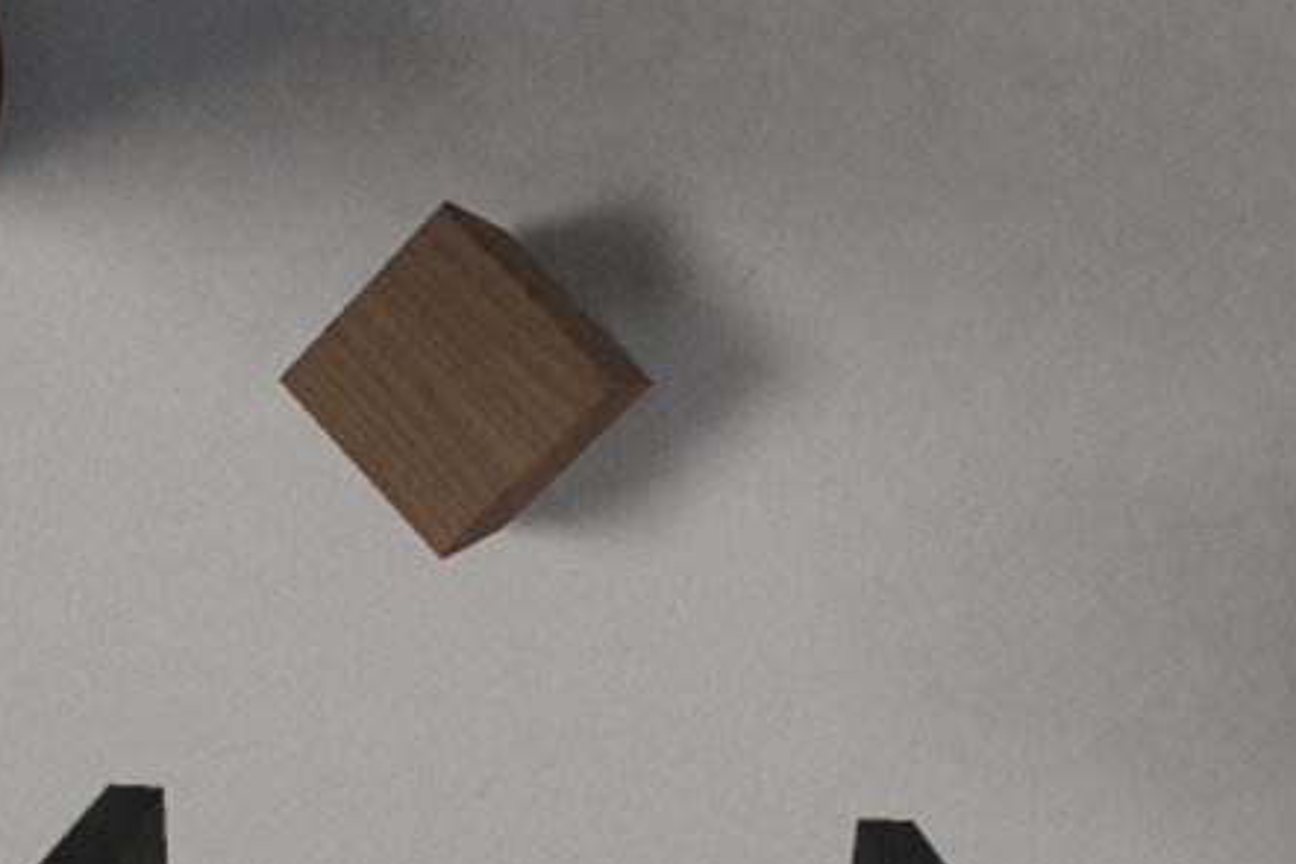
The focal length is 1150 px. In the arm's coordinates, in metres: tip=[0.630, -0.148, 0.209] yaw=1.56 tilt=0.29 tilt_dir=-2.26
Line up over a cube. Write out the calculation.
Cube: at (462, 380)
Going straight down, the gripper lands at: (663, 601)
Gap right in the image ≈ -0.040 m
Gap up in the image ≈ 0.056 m
Image right, in the arm's axes = (cos(yaw), sin(yaw)) = (cos(1.56), sin(1.56)) = (0.011, 1.000)
Image up, in the arm's axes = (-sin(yaw), cos(yaw)) = (-1.000, 0.011)
Move = gap right × image right + gap up × image up = -0.040 × (0.011, 1.000) + 0.056 × (-1.000, 0.011) = (-0.056, -0.039) m
Goal = tip + move = (0.630, -0.148) + (-0.056, -0.039) = (0.574, -0.187) m
Length of the move = √((-0.056)² + (-0.039)²) = 0.068 m
Lined up to begin with (within 0.02 m)? 0.068 ≥ 0.02, so no
